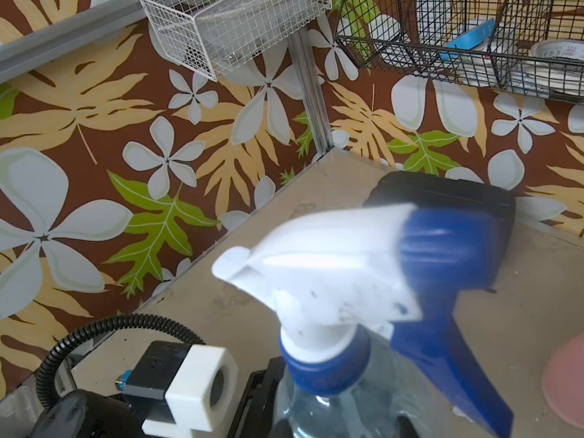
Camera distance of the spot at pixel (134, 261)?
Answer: Around 0.721 m.
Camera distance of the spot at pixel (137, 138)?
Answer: Around 0.651 m.
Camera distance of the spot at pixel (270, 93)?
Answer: Around 0.794 m.
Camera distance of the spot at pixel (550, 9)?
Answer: Around 0.384 m.
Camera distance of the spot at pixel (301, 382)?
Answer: Around 0.107 m.
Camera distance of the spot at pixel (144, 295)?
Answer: Around 0.761 m.
